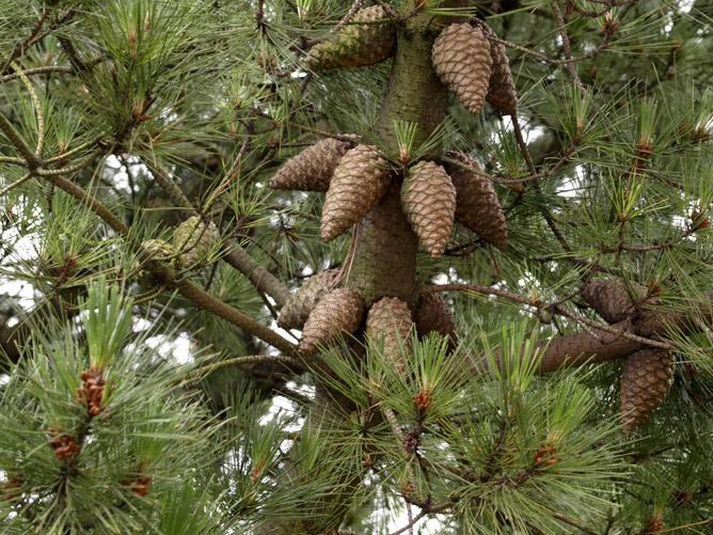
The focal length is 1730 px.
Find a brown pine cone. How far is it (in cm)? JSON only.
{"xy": [353, 190], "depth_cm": 187.4}
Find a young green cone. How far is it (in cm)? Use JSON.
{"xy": [355, 43], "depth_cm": 196.0}
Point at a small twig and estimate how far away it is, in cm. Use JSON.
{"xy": [545, 308], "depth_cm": 190.3}
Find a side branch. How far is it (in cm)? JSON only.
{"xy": [700, 313], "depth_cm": 197.0}
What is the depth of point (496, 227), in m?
1.987
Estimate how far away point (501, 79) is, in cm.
195.5
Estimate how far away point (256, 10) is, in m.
1.818
